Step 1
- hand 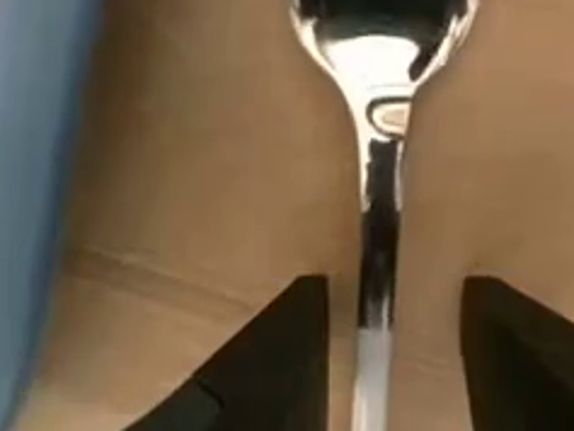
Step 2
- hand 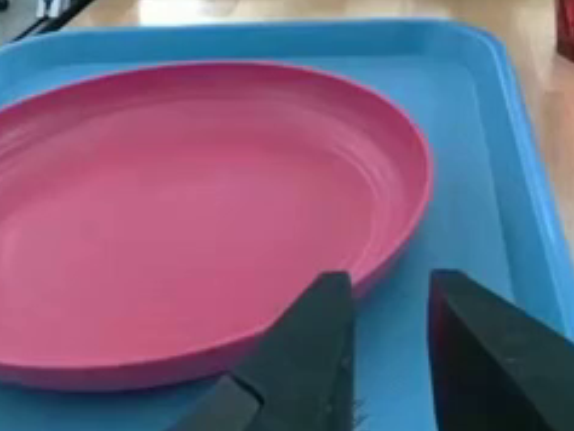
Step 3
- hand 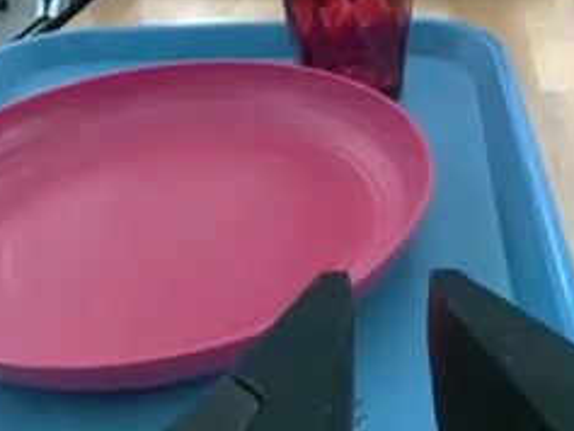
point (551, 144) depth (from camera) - 42.7 cm.
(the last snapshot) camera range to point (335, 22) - 43.0 cm.
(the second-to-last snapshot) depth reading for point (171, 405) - 29.2 cm.
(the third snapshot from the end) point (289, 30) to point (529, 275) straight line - 4.4 cm.
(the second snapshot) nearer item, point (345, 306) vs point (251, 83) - Point (345, 306).
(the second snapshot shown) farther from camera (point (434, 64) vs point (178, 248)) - Point (434, 64).
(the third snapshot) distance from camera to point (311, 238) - 35.9 cm.
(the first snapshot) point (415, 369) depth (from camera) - 10.6 cm.
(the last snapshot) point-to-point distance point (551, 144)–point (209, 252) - 20.1 cm.
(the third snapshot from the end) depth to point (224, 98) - 10.0 cm.
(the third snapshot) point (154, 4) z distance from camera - 68.2 cm.
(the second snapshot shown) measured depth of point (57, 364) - 26.6 cm.
